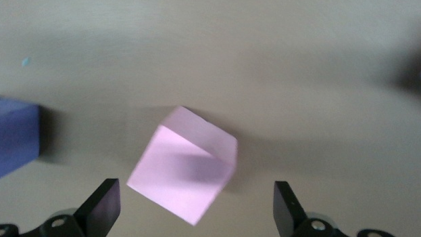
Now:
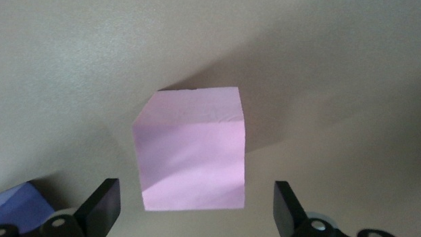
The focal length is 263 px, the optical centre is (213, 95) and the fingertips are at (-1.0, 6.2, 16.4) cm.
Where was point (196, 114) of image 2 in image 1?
[204, 143]
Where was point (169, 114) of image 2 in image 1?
[187, 130]
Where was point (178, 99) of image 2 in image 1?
[194, 123]
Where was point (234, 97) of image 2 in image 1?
[232, 145]
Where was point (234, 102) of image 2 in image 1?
[231, 149]
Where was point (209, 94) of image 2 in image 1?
[217, 132]
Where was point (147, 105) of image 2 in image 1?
[172, 112]
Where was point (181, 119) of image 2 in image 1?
[193, 140]
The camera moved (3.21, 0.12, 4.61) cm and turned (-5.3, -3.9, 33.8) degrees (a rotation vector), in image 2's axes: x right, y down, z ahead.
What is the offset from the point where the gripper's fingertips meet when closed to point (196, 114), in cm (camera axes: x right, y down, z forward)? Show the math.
Same point in image 1: (204, 143)
Lens distortion: small
Corrected for the turn = (204, 143) rotated by (5.3, 3.9, -33.8) degrees = (242, 112)
Parallax in x = 242 − 196 = 46 px
Pixels from centre = 242 − 213 = 29 px
Depth = (focal length × move right − pixels from centre × move ahead) / parallax = (263 × 3.21 − 29 × 4.61) / 46 = (844.23 − 133.69) / 46 = 710.54 / 46 = 15.4 cm
Right of the camera = (x − centre x) × depth / focal length = (196 − 213) × 15.4 / 263 = -1.0 cm
Down from the camera = (y − centre y) × depth / focal length = (114 − 95) × 15.4 / 263 = 1.1 cm
Offset = (right, down, depth) − fingertips = (-1.0, 1.1, 15.4) − (-1.0, 6.2, 16.4) = (0.0, -5.1, -1.0) cm
Is that point where the fingertips would close? no
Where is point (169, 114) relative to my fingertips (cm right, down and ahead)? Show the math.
Same point in image 1: (187, 130)
Lens distortion: small
Corrected for the turn = (187, 130) rotated by (5.3, 3.9, -33.8) degrees = (221, 110)
Parallax in x = 221 − 169 = 52 px
Pixels from centre = 221 − 213 = 8 px
Depth = (focal length × move right − pixels from centre × move ahead) / parallax = (263 × 3.21 − 8 × 4.61) / 52 = (844.23 − 36.88) / 52 = 807.35 / 52 = 15.5 cm
Right of the camera = (x − centre x) × depth / focal length = (169 − 213) × 15.5 / 263 = -2.6 cm
Down from the camera = (y − centre y) × depth / focal length = (114 − 95) × 15.5 / 263 = 1.1 cm
Offset = (right, down, depth) − fingertips = (-2.6, 1.1, 15.5) − (-1.0, 6.2, 16.4) = (-1.6, -5.1, -0.9) cm
Is that point where the fingertips would close? no
